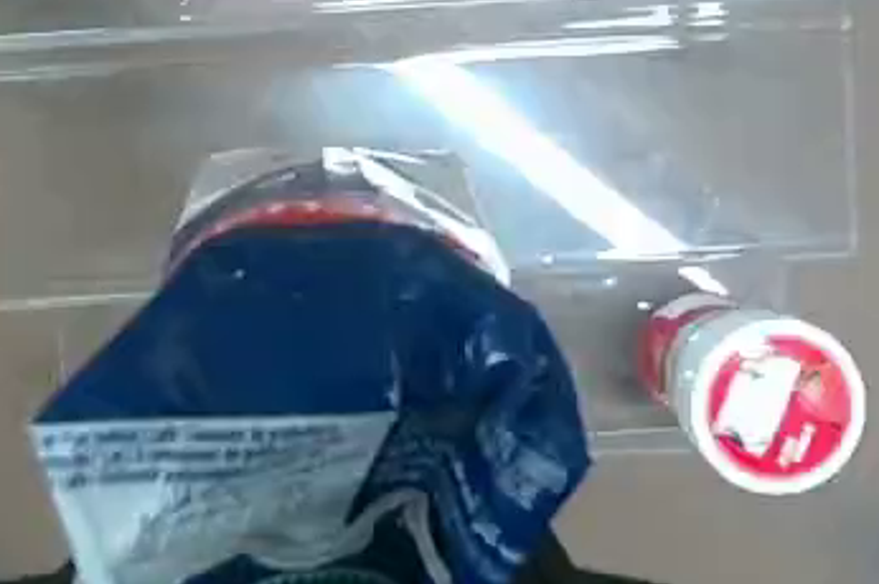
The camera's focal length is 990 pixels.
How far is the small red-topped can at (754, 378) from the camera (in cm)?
30.9
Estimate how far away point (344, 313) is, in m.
0.102
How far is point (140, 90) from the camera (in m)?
0.409
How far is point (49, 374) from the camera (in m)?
0.415
